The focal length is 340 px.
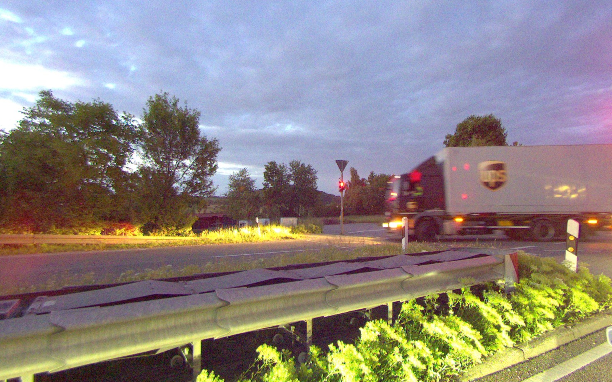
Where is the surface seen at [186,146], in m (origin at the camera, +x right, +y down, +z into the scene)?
(-6.01, -2.15, 16.78)

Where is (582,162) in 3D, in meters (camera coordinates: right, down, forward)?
(11.68, -1.14, 14.49)

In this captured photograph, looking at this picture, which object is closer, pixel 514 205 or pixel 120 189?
pixel 514 205

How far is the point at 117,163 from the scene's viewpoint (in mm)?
17179

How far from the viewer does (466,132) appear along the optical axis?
130ft

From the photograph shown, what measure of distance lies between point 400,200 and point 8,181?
17246 mm

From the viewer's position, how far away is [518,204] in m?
14.5

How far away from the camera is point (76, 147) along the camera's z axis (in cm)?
1390

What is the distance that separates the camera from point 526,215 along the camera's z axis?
15271 millimetres

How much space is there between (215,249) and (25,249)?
21.0ft

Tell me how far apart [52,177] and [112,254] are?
27.0ft

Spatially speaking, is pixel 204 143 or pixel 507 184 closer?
pixel 507 184

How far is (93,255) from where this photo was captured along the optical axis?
10802mm

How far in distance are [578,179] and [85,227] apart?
70.6 ft

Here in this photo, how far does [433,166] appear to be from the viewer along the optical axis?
49.6 feet

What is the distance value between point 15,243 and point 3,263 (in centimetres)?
271

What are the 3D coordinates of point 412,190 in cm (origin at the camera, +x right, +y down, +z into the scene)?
(462, 0, 1464)

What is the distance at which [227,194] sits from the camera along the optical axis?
70.2m

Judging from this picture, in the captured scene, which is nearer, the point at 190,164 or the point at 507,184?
the point at 507,184

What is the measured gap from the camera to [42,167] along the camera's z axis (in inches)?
587

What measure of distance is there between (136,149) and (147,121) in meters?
1.62
